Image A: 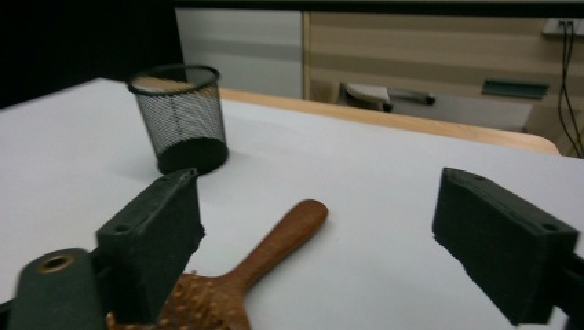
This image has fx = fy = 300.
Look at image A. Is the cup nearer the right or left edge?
left

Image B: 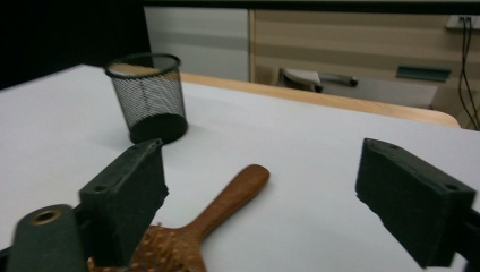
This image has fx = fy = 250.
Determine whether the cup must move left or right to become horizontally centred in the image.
right

